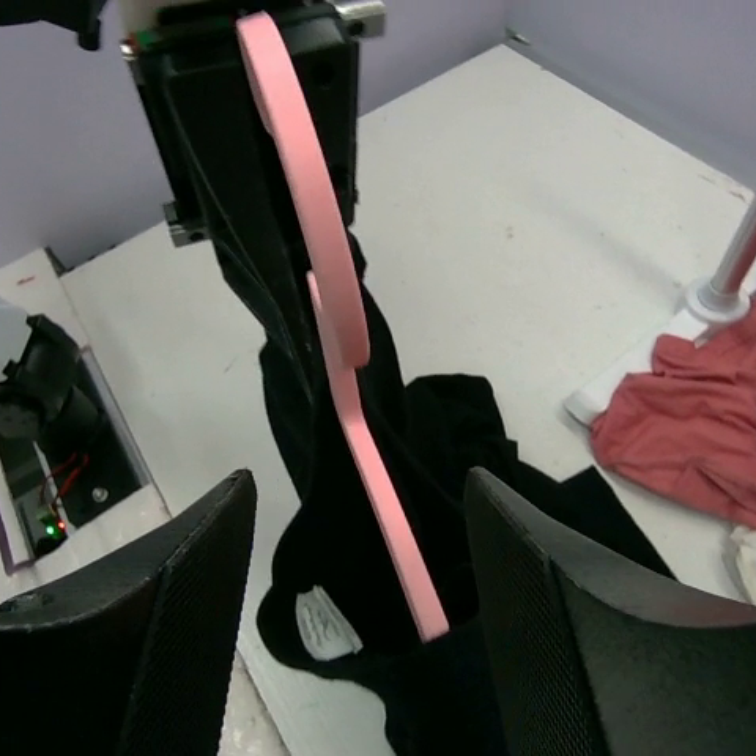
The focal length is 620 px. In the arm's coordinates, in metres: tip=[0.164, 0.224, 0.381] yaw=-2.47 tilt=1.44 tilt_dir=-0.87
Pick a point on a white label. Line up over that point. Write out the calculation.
White label: pixel (314, 607)
Where the gripper would land: (382, 519)
Error right in the image ~ -0.041 m
Error up in the image ~ -0.005 m
Image right, in the arm's axes = (cos(yaw), sin(yaw)) = (cos(-2.47), sin(-2.47)) = (-0.783, -0.622)
Image up, in the arm's axes = (-sin(yaw), cos(yaw)) = (0.622, -0.783)
Move = error right * image right + error up * image up = -0.041 * (-0.783, -0.622) + (-0.005) * (0.622, -0.783) = (0.029, 0.029) m
New position = tip + move = (0.164, 0.224) + (0.029, 0.029) = (0.193, 0.253) m
Length of the move = sqrt(0.029**2 + 0.029**2) = 0.041 m
Lined up to begin with (within 0.02 m)? 0.041 >= 0.02, so no
